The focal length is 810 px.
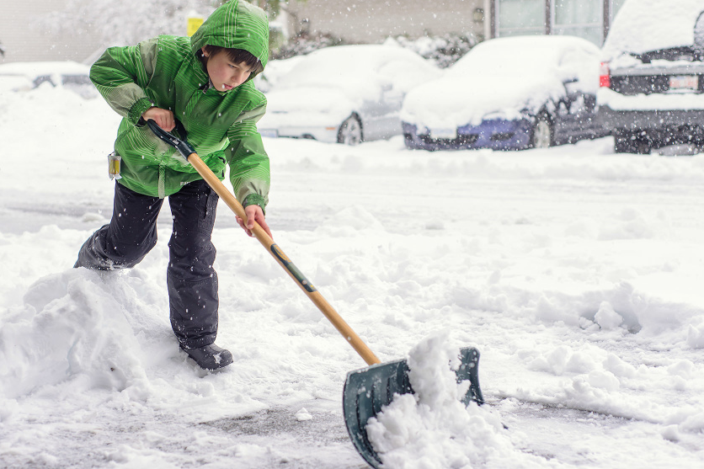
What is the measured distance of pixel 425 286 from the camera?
4.08 m

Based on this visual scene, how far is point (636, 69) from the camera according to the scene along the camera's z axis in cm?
861

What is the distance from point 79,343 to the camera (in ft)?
9.28

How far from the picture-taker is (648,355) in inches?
125

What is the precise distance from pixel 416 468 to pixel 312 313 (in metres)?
1.58

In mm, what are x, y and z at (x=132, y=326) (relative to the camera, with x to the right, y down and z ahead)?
(-847, 354, 3119)

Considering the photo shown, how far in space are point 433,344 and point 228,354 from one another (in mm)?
996

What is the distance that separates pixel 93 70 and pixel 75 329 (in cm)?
92

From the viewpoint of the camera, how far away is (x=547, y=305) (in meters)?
3.65

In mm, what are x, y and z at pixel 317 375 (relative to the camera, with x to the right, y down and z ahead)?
(-131, 528, 3035)

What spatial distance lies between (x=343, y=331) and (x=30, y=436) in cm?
98

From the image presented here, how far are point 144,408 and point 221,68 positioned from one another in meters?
1.17

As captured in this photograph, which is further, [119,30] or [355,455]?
[119,30]

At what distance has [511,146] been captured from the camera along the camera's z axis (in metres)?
9.54

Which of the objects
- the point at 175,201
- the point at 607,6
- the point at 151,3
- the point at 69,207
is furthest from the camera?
the point at 151,3

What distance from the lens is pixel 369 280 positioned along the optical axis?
4100 mm

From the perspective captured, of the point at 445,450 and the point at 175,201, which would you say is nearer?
the point at 445,450

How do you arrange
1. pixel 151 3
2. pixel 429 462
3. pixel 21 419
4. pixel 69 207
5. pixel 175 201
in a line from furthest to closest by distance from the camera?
pixel 151 3
pixel 69 207
pixel 175 201
pixel 21 419
pixel 429 462

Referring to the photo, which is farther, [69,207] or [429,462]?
[69,207]

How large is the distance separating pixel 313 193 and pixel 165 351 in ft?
14.2

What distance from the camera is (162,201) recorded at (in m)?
3.17

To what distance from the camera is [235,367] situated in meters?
3.07

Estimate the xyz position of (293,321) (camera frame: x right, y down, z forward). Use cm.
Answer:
(-26, 39, 365)
